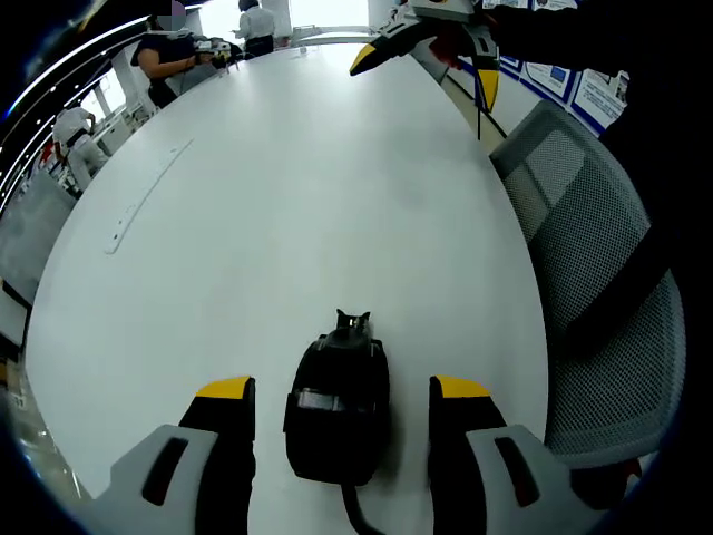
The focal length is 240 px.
Operator: How far back from the lens is the spot at pixel 342,161 in millimeters? A rough figure will do. Just the number.
Robot: 288
Operator: How far back from the lens is the black tape measure near 340,407 in millimeters? A rough figure will do. Just the number.
Robot: 81
Operator: How far back from the lens is the spot at pixel 390,366 in millimeters? A rough figure will do. Just the number.
Robot: 172
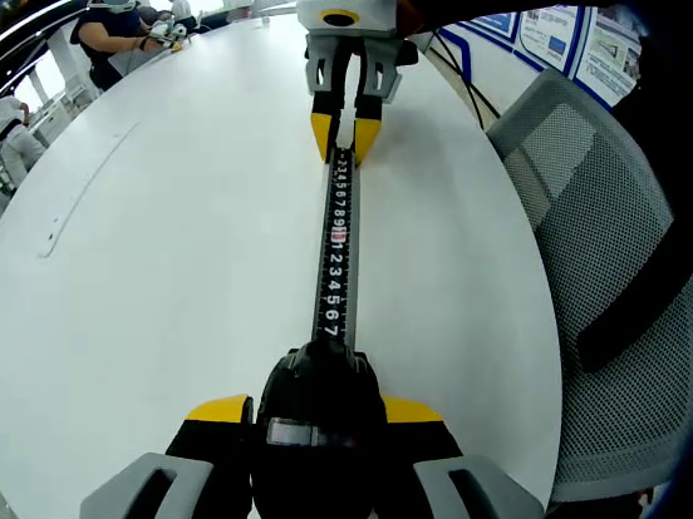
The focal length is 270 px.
Operator: How far back from the lens is the spot at pixel 373,127 in millimeters? A rough figure will do. Just the number.
Robot: 218
Operator: How far back from the lens is the spot at pixel 281,52 in millimeters? A rough figure will do. Just the number.
Robot: 495
Operator: How far back from the lens is the spot at pixel 134,131 in millimeters? A rough figure will do. Just the number.
Robot: 319
